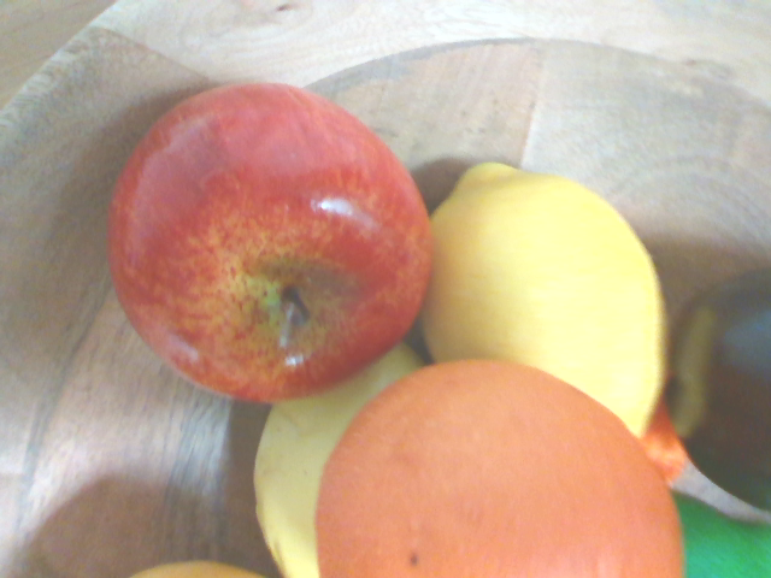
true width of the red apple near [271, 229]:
7.2 centimetres
